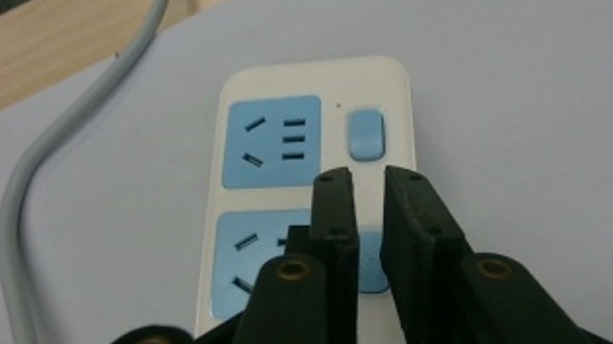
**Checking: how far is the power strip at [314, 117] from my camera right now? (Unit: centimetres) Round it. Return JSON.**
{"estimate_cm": 15}

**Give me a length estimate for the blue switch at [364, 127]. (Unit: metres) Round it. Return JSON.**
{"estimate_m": 0.02}

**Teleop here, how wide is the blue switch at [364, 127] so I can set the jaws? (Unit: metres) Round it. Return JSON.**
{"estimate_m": 0.01}

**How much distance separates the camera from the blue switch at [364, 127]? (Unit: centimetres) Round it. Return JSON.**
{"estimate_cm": 14}

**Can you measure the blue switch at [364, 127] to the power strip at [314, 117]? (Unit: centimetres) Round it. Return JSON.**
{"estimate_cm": 2}

